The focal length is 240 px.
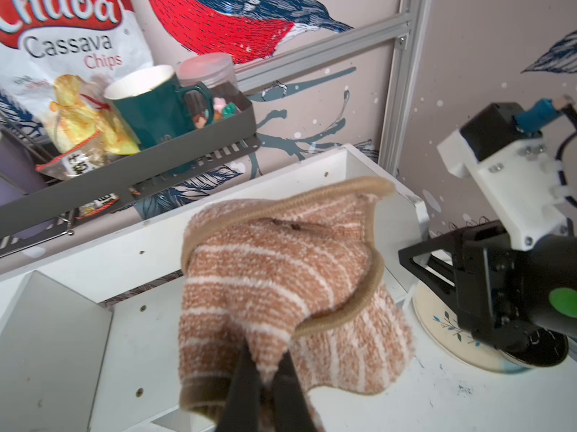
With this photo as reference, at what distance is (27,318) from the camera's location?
214 mm

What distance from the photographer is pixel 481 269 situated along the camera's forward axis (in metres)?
0.166

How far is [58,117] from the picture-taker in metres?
0.262

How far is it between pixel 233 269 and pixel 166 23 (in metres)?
0.428

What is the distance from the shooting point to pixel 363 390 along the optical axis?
0.340 feet

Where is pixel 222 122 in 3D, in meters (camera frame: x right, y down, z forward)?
(-0.087, -0.113, 0.306)

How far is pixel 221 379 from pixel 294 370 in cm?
2.7

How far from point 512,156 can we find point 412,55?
477 mm

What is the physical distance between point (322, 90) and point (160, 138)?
0.399 m

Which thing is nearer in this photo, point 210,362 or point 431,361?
point 210,362

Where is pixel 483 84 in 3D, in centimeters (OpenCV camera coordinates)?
(34.2, -21.9, 45.5)

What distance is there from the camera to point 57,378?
220mm

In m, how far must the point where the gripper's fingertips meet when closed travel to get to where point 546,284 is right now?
0.170

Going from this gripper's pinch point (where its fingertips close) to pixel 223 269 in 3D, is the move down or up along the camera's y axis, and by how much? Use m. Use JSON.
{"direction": "up", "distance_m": 0.029}

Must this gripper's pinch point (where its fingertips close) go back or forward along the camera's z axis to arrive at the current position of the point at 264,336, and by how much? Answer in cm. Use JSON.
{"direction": "back", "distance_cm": 1.7}

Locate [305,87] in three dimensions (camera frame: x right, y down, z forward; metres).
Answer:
(0.034, -0.262, 0.527)

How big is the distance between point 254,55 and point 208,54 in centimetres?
13.2

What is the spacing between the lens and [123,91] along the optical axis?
0.897 ft

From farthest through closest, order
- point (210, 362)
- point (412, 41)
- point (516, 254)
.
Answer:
point (412, 41) > point (516, 254) > point (210, 362)

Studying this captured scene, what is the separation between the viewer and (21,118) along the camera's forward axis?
0.330m

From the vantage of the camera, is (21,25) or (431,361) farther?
(431,361)

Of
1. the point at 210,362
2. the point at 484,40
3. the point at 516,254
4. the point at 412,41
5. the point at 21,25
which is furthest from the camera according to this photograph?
the point at 412,41

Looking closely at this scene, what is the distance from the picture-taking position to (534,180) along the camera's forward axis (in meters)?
0.167

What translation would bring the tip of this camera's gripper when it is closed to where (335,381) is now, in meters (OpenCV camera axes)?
(0.027, 0.015, 0.007)

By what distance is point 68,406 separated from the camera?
0.220 metres

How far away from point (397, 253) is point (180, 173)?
0.290 m

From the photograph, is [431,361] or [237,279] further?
[431,361]
